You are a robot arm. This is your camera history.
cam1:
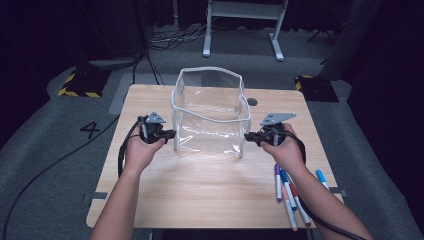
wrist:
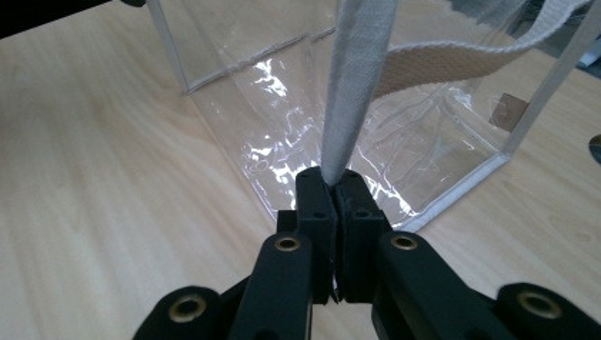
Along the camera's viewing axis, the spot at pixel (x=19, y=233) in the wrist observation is 235 mm out.
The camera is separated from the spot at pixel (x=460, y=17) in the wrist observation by 381 mm.
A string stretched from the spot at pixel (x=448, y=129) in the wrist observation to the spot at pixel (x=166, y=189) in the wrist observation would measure 255 mm.
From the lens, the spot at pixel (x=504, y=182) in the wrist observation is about 255 mm away.
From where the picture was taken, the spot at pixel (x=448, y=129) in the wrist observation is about 286 mm away.
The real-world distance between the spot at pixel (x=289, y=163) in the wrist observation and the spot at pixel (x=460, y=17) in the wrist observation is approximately 298 mm.
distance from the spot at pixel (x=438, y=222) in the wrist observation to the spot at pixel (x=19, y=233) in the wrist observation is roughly 321 mm
